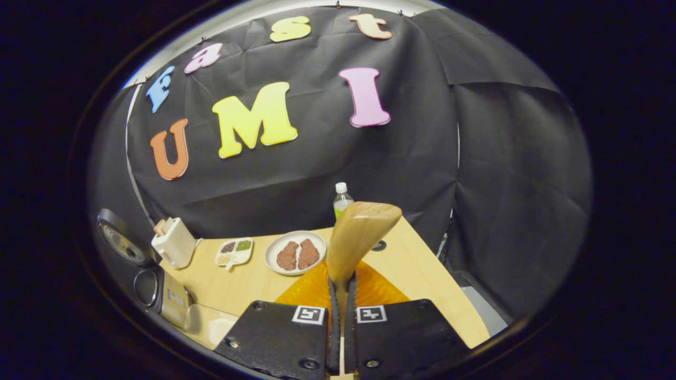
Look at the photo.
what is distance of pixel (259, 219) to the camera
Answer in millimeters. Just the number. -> 692
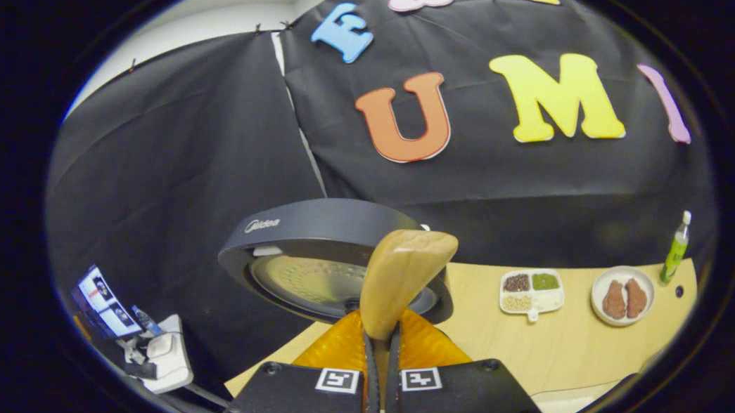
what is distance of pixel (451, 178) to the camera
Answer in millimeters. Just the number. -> 635
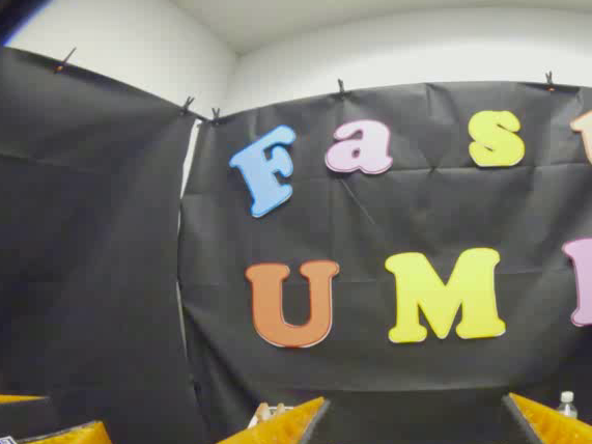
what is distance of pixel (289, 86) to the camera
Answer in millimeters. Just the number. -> 1862
